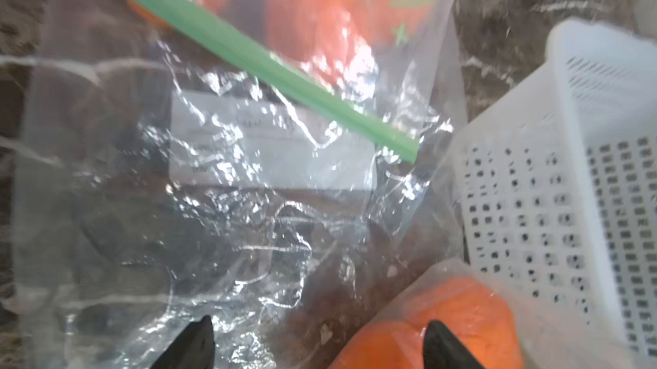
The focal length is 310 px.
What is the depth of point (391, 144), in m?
0.164
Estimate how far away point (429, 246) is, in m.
0.236
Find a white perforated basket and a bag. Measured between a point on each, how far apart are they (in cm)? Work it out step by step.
White perforated basket: pixel (630, 199), depth ≈ 29.7 cm
Bag: pixel (201, 199), depth ≈ 17.0 cm
Offset in the image plane ≈ 37.3 cm
Depth offset = 29.7 - 17.0 = 12.7 cm
Straight-line distance = sqrt(offset in the image plane^2 + depth offset^2) = sqrt(37.3^2 + 12.7^2) = 39.4 cm
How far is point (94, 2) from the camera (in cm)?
16.4
